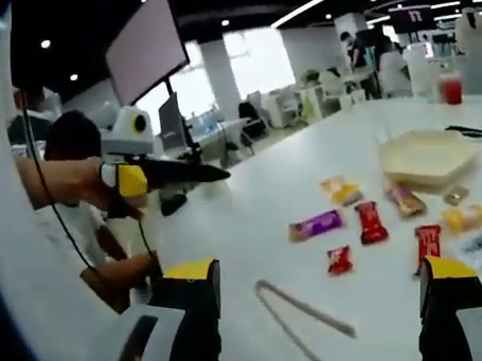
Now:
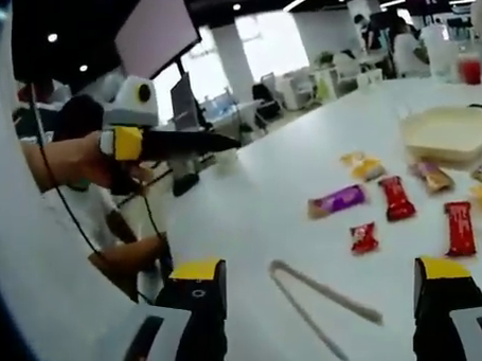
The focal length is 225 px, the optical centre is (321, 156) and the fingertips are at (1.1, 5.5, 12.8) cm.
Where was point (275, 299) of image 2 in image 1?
[261, 314]
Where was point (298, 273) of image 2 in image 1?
[280, 292]
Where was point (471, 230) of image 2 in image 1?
[439, 252]
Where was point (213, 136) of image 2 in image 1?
[204, 166]
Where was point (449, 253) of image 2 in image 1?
[417, 273]
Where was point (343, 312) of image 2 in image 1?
[321, 326]
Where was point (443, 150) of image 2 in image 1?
[417, 176]
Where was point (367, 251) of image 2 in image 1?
[342, 272]
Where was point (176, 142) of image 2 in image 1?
[170, 171]
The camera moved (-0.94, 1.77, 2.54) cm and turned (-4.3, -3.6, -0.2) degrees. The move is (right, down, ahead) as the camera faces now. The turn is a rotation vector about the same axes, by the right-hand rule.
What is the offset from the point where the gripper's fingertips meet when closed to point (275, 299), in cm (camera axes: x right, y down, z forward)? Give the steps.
Match in image 1: (261, 314)
Lens distortion: too large to triangulate
Depth by eye ≈ 20.1 cm
Right of the camera ≈ -4.8 cm
Down from the camera ≈ 15.2 cm
Offset = (right, down, depth) − fingertips = (-4.8, 15.2, 20.1) − (1.1, 5.5, 12.8) = (-5.9, 9.7, 7.3) cm
Is that point where the fingertips would close? no
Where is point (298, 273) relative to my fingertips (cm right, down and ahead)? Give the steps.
Match in image 1: (280, 292)
Lens distortion: too large to triangulate
Depth by eye ≈ 22.8 cm
Right of the camera ≈ -2.6 cm
Down from the camera ≈ 13.2 cm
Offset = (right, down, depth) − fingertips = (-2.6, 13.2, 22.8) − (1.1, 5.5, 12.8) = (-3.7, 7.7, 10.0) cm
Is that point where the fingertips would close? no
